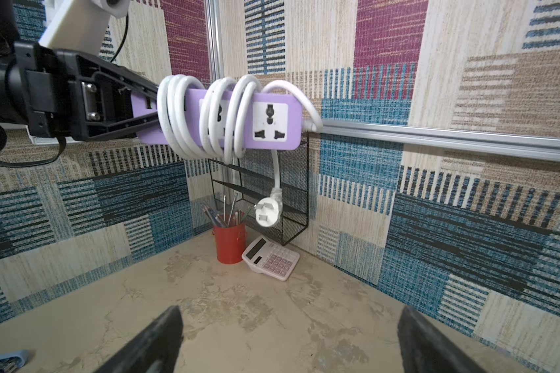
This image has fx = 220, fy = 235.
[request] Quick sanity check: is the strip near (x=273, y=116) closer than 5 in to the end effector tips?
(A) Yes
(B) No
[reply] (B)
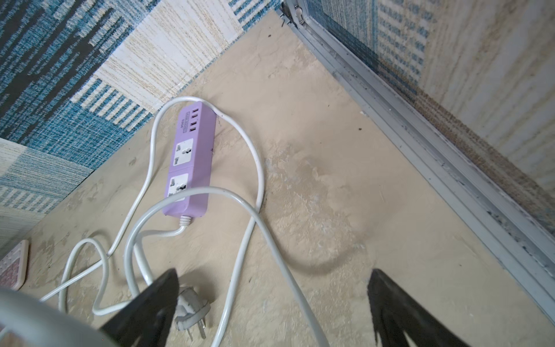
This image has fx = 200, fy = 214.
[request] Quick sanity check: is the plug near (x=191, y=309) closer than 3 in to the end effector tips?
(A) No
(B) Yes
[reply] (A)
